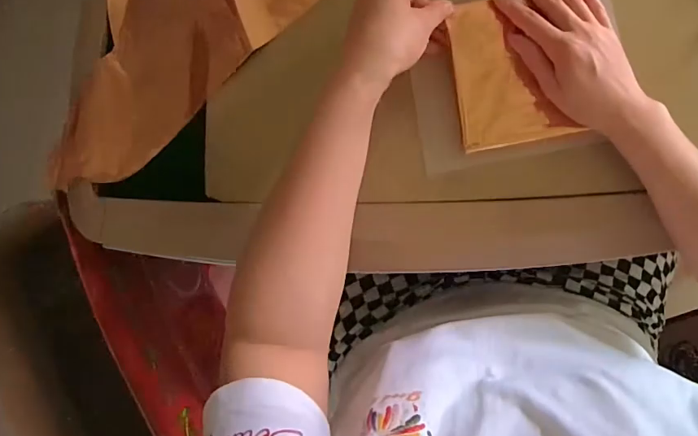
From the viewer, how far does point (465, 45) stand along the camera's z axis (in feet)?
1.246

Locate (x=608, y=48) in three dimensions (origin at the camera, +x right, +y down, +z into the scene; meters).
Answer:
(0.203, -0.133, 0.342)

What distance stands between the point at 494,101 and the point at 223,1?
0.877 ft

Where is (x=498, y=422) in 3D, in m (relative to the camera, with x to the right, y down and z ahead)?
(0.084, 0.133, 0.290)

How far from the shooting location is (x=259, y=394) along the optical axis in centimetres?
29.7

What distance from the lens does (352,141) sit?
13.14 inches

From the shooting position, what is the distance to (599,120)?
1.125ft

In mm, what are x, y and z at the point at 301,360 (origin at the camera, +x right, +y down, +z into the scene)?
(-38, 100, 343)

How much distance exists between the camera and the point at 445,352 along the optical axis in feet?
1.203

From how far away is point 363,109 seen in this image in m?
0.327

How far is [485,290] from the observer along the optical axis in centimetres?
52.1

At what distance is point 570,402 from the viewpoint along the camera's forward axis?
0.286 m

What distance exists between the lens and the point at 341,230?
359mm
